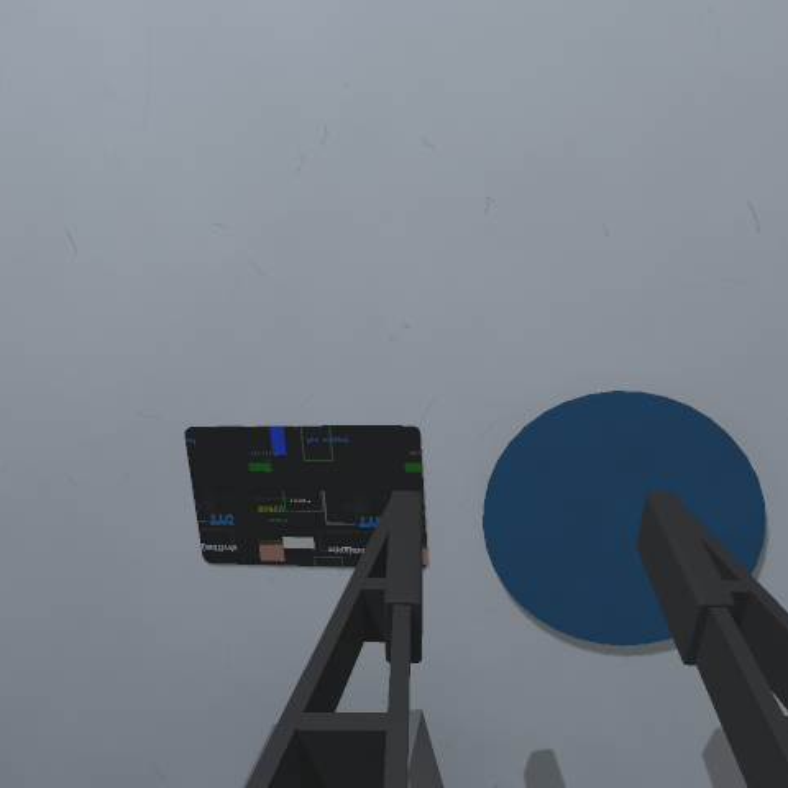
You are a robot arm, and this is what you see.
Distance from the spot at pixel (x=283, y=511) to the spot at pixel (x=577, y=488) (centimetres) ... 10.4 cm
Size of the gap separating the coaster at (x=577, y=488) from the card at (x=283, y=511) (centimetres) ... 2.0 cm
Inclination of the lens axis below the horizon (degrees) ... 71 degrees
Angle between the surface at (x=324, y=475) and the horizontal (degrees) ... 0 degrees
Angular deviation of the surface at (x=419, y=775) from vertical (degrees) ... 0 degrees
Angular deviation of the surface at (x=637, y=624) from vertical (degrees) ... 90 degrees
